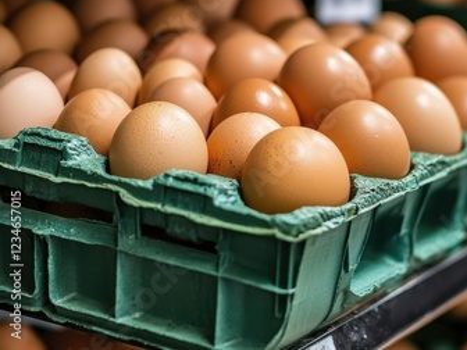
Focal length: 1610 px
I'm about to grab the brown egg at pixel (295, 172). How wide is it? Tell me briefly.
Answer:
My estimate is 1.7 in.
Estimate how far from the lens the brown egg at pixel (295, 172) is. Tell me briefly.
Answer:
I'd estimate 26.5 in.
